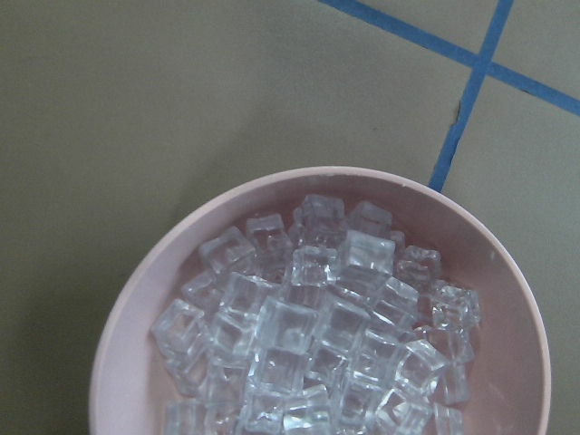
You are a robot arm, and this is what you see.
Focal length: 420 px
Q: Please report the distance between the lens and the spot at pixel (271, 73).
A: Approximately 0.272 m.
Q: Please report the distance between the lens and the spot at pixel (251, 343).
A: Approximately 0.218 m.
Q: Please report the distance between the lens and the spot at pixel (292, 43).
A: Approximately 0.273 m.
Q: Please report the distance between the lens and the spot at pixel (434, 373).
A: Approximately 0.224 m.
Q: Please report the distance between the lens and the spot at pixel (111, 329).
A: Approximately 0.167 m.
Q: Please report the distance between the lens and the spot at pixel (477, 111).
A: Approximately 0.287 m.
